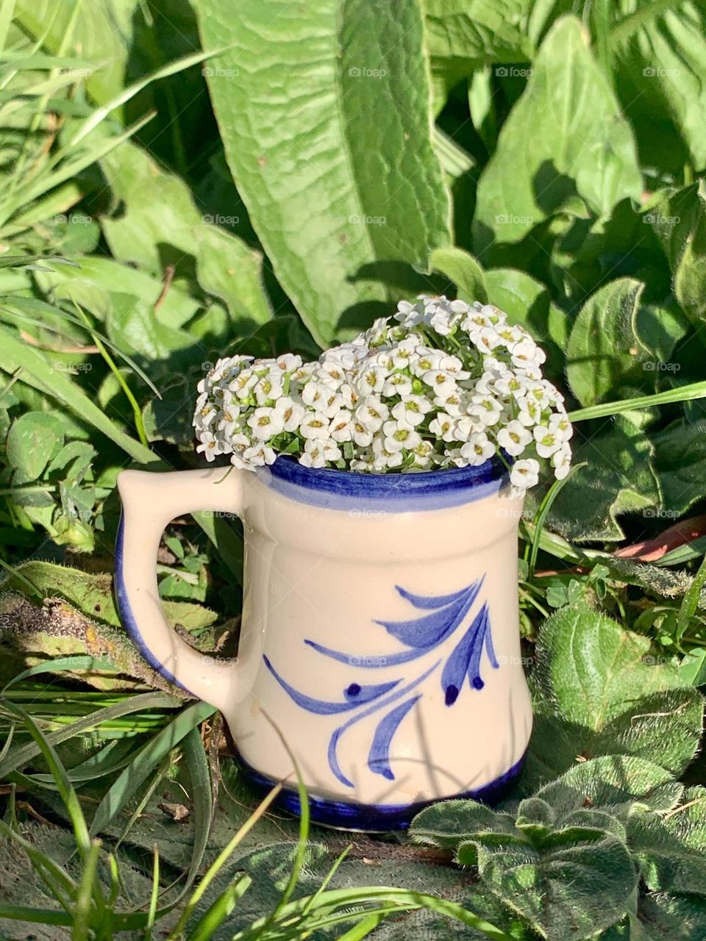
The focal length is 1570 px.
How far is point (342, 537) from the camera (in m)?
0.25
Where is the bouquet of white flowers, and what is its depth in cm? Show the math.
Position in the image: (394, 400)
Edge pixels: (197, 409), (558, 392)
Size in pixels = √((558 − 197)² + (409 − 392)²) = 361 px
True size ≈ 5.8 cm
Depth = focal length × true size / size in pixels = 1570 × 5.8 / 361 = 25.2 cm
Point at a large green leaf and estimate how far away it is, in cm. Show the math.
Position in the image: (557, 145)
Edge pixels: (490, 254), (587, 34)
Size in pixels = √((587 − 490)² + (254 − 34)²) = 240 px
True size ≈ 4.8 cm
Depth = focal length × true size / size in pixels = 1570 × 4.8 / 240 = 31.4 cm
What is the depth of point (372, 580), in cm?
25.2
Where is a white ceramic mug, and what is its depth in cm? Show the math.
Position in the image: (353, 629)
Edge pixels: (124, 471), (523, 751)
Size in pixels = √((523 − 124)² + (751 − 471)²) = 487 px
True size ≈ 8.0 cm
Depth = focal length × true size / size in pixels = 1570 × 8.0 / 487 = 25.8 cm
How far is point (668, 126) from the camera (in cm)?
32.3
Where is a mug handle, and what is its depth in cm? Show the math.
Position in the image: (141, 572)
Edge pixels: (160, 473), (181, 687)
Size in pixels = √((181 − 160)² + (687 − 473)²) = 215 px
True size ≈ 3.7 cm
Depth = focal length × true size / size in pixels = 1570 × 3.7 / 215 = 27.0 cm
